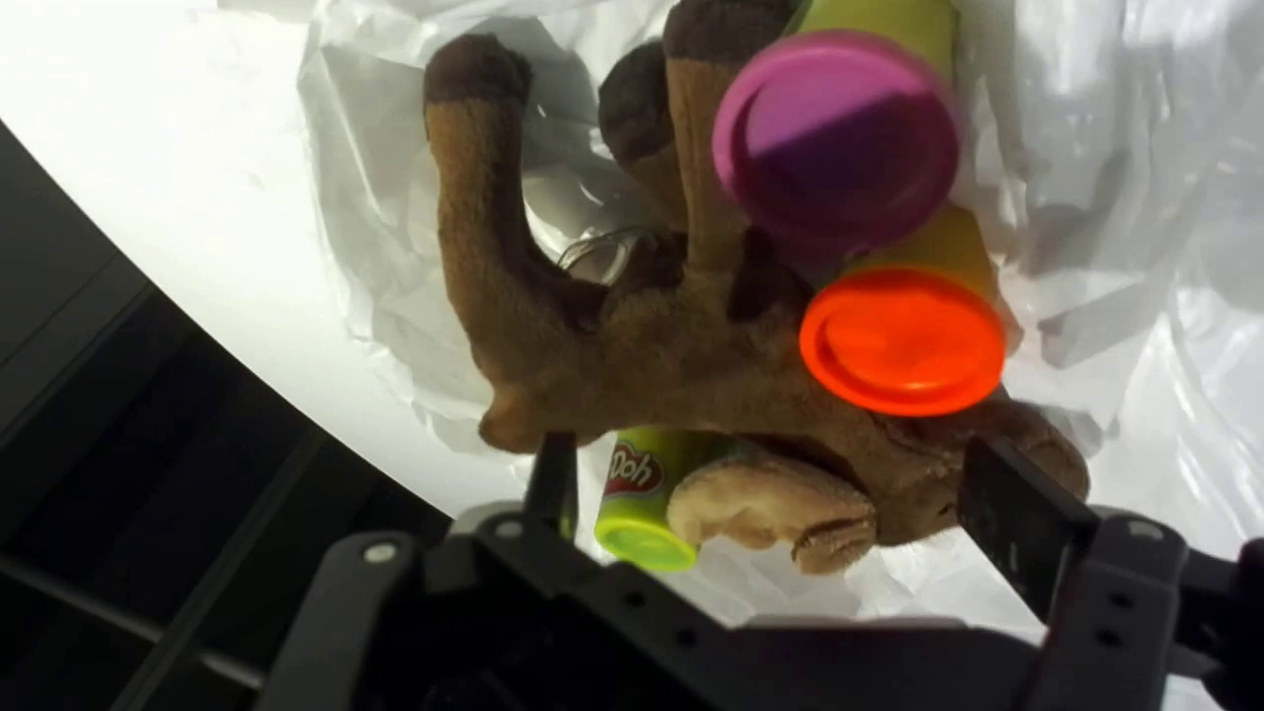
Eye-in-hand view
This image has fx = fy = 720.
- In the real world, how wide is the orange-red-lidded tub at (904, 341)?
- approx. 4.8 cm
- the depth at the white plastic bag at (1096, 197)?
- approx. 16.2 cm
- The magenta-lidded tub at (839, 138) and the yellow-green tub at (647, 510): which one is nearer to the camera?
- the magenta-lidded tub
